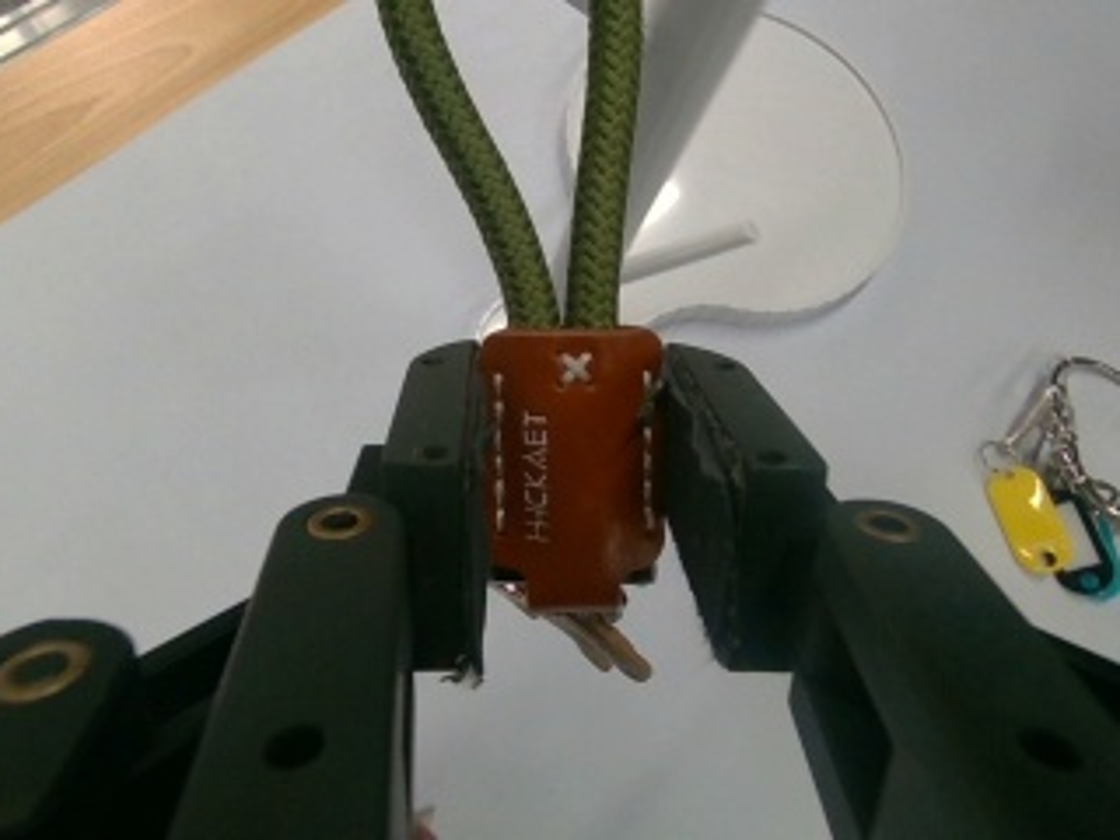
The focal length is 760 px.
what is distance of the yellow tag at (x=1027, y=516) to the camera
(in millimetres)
331 millimetres
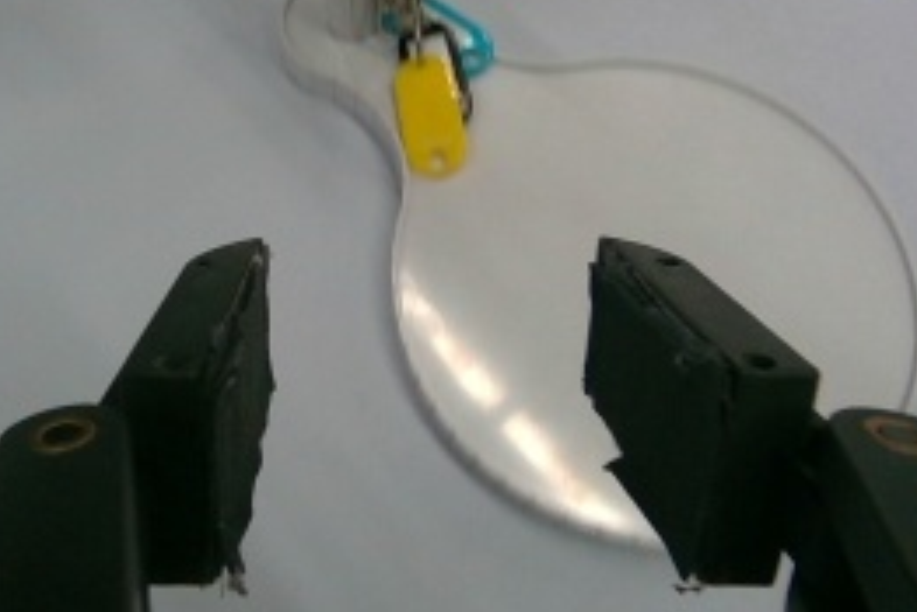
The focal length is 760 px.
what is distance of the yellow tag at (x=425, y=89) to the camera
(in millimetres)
272 millimetres
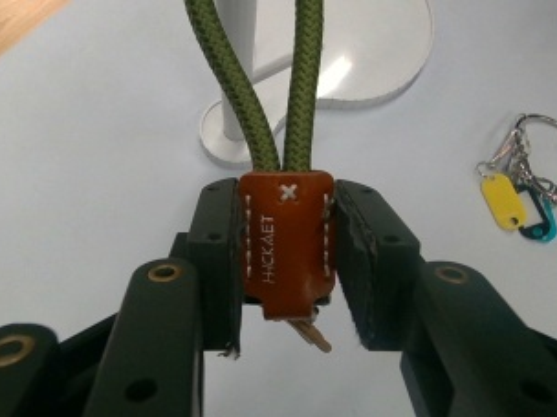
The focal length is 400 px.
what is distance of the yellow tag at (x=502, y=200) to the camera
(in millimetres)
323 millimetres
